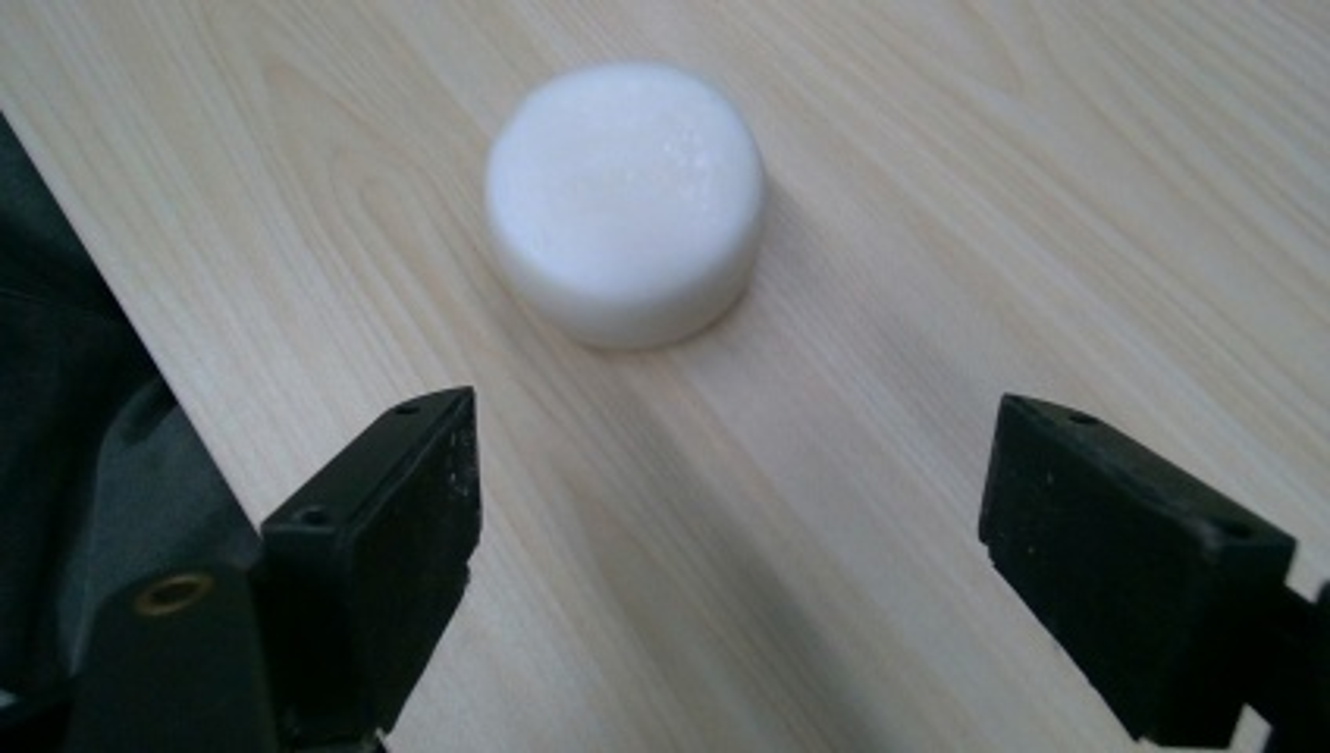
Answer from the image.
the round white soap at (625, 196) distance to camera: 6 inches
